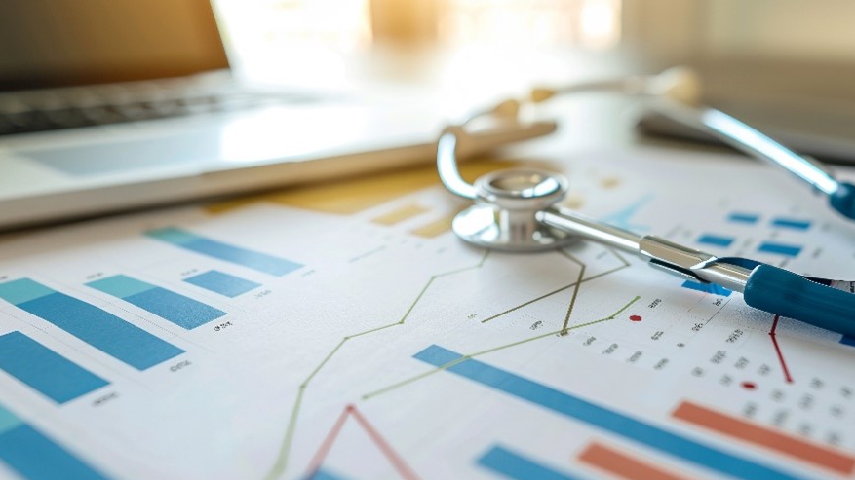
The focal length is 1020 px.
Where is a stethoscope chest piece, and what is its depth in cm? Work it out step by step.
Pixel: (513, 211)
Edges: (452, 228), (565, 195)
Size in the image = √((565 - 452)² + (228 - 195)²) = 118 px
Physical size ≈ 4.5 cm
Distance from the camera = focal length × physical size / size in the image = 1020 × 4.5 / 118 = 38.9 cm
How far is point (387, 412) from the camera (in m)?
0.274
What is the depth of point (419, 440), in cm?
26.2
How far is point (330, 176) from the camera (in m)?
0.488
